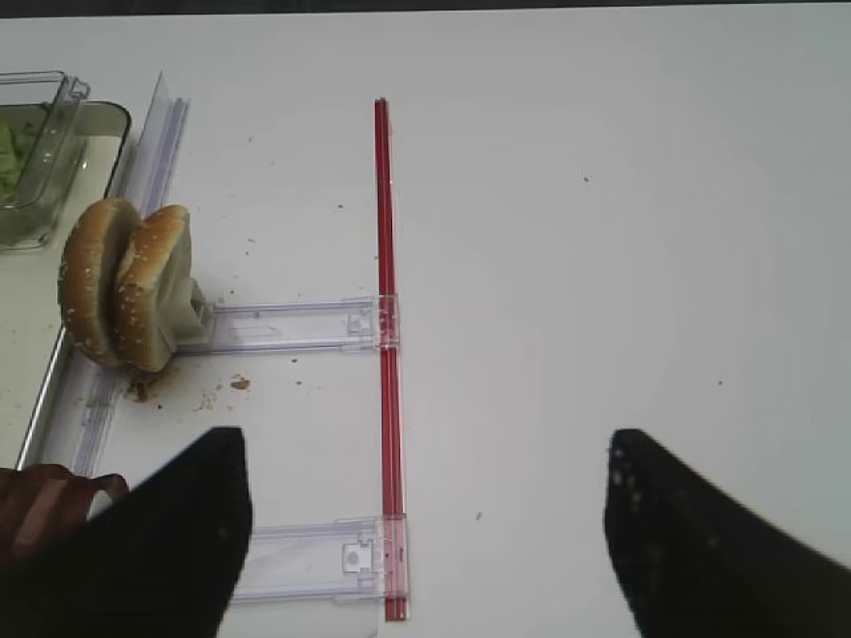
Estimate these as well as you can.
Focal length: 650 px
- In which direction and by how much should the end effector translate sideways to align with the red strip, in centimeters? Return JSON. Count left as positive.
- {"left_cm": 1.9}
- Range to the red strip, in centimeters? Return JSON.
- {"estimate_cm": 36.0}
